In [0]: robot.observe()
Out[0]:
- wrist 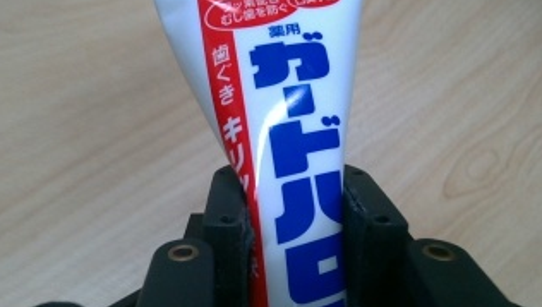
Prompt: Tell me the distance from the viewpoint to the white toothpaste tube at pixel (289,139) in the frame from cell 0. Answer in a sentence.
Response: That's 86 mm.

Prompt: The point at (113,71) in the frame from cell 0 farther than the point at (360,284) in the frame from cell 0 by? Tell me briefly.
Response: 134 mm more distance.

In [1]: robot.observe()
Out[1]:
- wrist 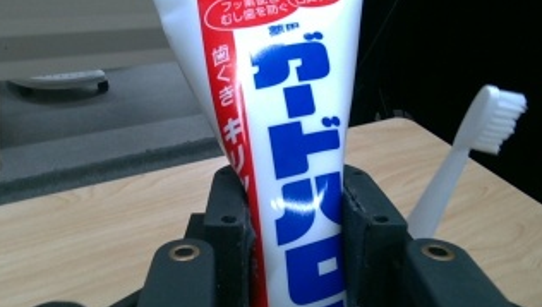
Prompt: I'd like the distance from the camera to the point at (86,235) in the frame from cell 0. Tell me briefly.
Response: Roughly 174 mm from the viewpoint.

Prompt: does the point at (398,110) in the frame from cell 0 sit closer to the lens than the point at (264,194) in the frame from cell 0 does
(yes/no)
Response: No.

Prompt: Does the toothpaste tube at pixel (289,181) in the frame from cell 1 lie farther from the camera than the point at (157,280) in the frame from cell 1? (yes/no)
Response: Yes.

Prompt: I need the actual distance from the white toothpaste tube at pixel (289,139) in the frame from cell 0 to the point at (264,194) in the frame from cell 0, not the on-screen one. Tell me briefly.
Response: Estimated: 14 mm.

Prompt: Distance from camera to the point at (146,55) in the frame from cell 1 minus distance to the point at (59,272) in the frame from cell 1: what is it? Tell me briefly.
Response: By about 967 mm.

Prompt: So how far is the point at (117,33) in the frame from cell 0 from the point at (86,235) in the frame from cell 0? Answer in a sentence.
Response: My estimate is 125 mm.

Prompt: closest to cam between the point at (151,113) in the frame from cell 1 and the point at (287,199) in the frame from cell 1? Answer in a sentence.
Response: The closer one is the point at (287,199) in the frame from cell 1.

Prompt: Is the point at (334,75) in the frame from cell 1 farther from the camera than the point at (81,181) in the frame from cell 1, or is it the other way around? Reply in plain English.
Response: The point at (81,181) in the frame from cell 1, I'd say.

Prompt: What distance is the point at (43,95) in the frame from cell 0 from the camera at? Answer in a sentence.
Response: I'd say 201 mm.

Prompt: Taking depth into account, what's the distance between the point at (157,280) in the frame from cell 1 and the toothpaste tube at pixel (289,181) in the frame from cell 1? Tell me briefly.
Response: Roughly 38 mm in a straight line.

